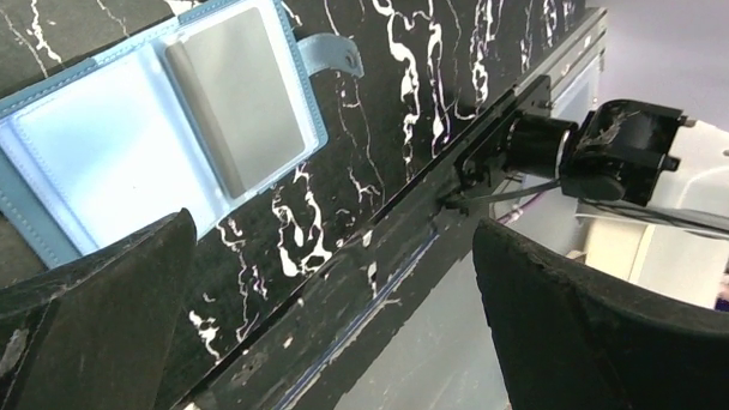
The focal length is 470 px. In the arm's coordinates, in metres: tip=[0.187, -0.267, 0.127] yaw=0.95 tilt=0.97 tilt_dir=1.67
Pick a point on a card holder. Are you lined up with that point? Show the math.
Card holder: pixel (192, 115)
Spot straight below the gripper: (168, 158)
Error right in the image ~ 0.013 m
Error up in the image ~ 0.018 m
Image right, in the arm's axes = (cos(yaw), sin(yaw)) = (cos(0.95), sin(0.95)) = (0.582, 0.813)
Image up, in the arm's axes = (-sin(yaw), cos(yaw)) = (-0.813, 0.582)
Move = error right * image right + error up * image up = 0.013 * (0.582, 0.813) + 0.018 * (-0.813, 0.582) = (-0.007, 0.021) m
Goal = tip + move = (0.187, -0.267) + (-0.007, 0.021) = (0.180, -0.246) m
Length of the move = sqrt((-0.007)**2 + 0.021**2) = 0.022 m
Lined up (within 0.02 m)? 0.022 >= 0.02, so no
